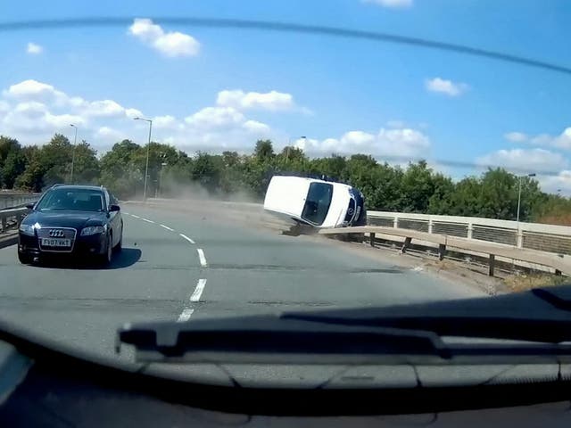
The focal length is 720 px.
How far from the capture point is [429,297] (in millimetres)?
9969

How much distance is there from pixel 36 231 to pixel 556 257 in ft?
28.5

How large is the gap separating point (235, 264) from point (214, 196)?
25132 mm

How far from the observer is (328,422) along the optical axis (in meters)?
2.51

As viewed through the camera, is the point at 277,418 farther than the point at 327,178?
No

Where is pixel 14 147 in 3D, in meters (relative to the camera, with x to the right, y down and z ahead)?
(-6.17, -1.52, 16.36)

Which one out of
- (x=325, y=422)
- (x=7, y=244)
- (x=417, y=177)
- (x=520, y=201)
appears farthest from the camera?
(x=417, y=177)

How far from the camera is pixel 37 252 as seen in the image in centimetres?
1246

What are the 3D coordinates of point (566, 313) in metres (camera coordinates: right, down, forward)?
(1.27, 0.45, 3.25)

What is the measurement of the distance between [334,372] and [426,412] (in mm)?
372

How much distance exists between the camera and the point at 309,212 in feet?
96.2

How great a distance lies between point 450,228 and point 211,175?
50.4ft

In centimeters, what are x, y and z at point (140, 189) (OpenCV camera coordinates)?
(-739, -125, 3659)

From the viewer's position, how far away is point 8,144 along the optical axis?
15055 millimetres

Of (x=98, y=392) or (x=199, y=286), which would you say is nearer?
(x=98, y=392)

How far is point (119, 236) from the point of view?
1578 centimetres

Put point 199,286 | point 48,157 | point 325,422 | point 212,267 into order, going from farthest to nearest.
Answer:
point 48,157
point 212,267
point 199,286
point 325,422

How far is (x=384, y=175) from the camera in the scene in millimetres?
36750

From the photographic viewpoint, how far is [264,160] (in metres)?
37.0

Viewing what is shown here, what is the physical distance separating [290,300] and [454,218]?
43.1 ft

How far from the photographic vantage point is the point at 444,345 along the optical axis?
108 inches

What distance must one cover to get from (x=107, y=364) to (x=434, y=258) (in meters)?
14.6

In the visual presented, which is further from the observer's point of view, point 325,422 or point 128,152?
point 128,152
